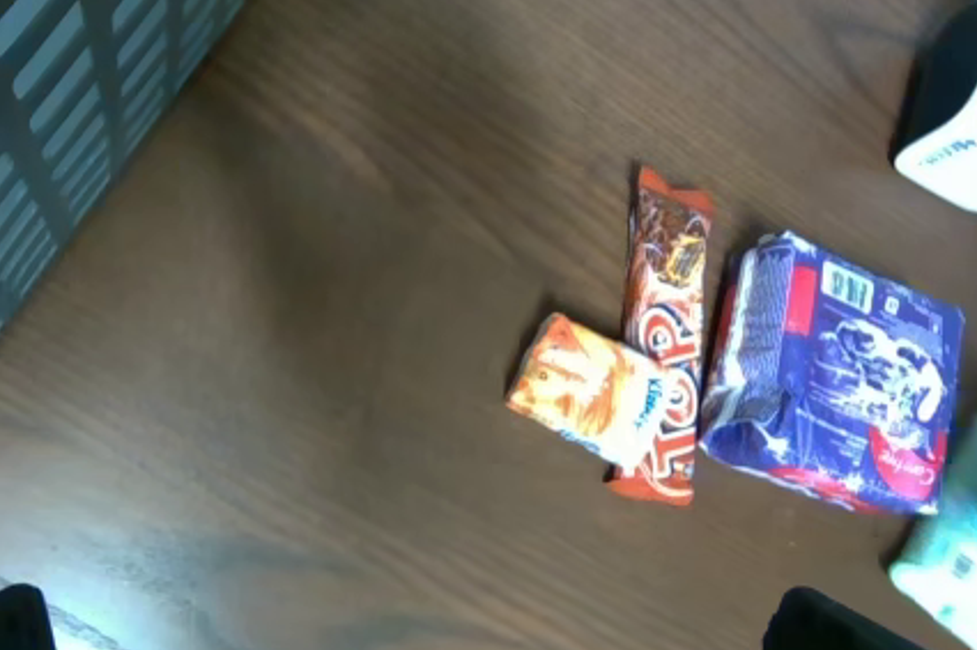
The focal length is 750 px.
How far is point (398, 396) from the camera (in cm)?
38.1
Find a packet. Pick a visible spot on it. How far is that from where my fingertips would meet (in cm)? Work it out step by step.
Where the fingertips would meet: at (397, 628), depth ≈ 9.5 cm
Packet: at (667, 210), depth ≈ 40.6 cm
Ahead = object depth - fingertip depth = 40.6 - 9.5 = 31.1 cm
Right of the fingertips ≈ 14.4 cm
Down from the fingertips ≈ -11.8 cm
Distance = √(ahead² + right² + down²) = √(31.1² + 14.4² + (-11.8)²) = 36.2 cm
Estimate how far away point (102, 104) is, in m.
0.250
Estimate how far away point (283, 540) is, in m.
0.359
